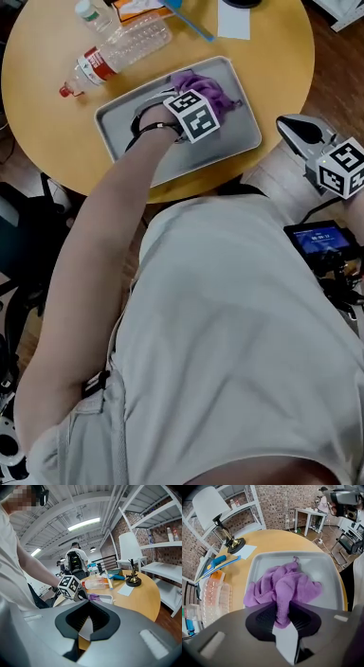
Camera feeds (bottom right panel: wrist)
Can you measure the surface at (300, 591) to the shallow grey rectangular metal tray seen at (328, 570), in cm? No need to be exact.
12 cm.
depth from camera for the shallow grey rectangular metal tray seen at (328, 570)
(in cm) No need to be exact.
11 cm.
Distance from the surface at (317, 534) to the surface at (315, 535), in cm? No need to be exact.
14 cm.
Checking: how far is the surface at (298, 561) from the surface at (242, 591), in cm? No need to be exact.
20 cm.
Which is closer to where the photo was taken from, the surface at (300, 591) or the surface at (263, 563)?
The surface at (300, 591).
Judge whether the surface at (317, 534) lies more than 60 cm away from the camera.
Yes.
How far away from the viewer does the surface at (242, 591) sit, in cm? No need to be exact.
17 cm.
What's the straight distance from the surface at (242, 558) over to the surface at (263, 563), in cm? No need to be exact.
13 cm.
